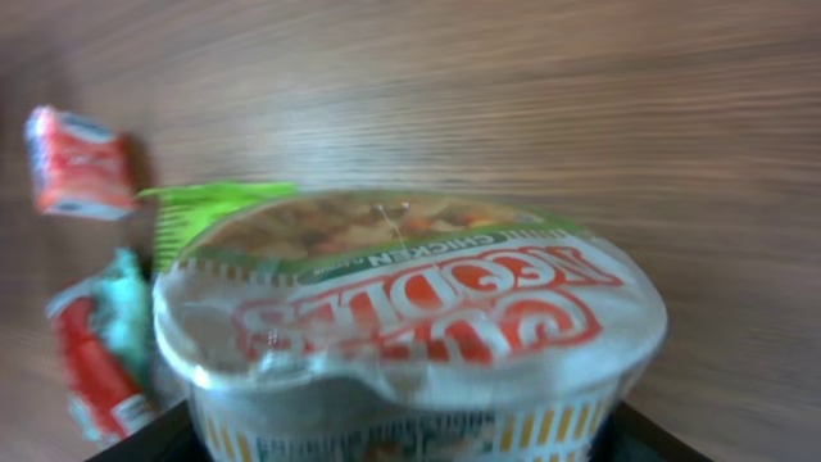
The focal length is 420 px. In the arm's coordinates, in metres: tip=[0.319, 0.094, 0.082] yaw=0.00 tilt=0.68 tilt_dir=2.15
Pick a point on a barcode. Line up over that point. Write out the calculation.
Barcode: pixel (132, 412)
Going straight down, the gripper lands at: (496, 335)
Offset right in the image ≈ -0.197 m
Offset up in the image ≈ -0.049 m
Image right, in the arm's axes = (cos(yaw), sin(yaw)) = (cos(0.00), sin(0.00)) = (1.000, 0.000)
Image up, in the arm's axes = (-sin(yaw), cos(yaw)) = (0.000, 1.000)
Move = offset right × image right + offset up × image up = -0.197 × (1.000, 0.000) + (-0.049) × (0.000, 1.000) = (-0.197, -0.049) m
Goal = tip + move = (0.319, 0.094) + (-0.197, -0.049) = (0.122, 0.045) m
Length of the move = √((-0.197)² + (-0.049)²) = 0.203 m
Lined up already (within 0.02 m)? 0.203 ≥ 0.02, so no
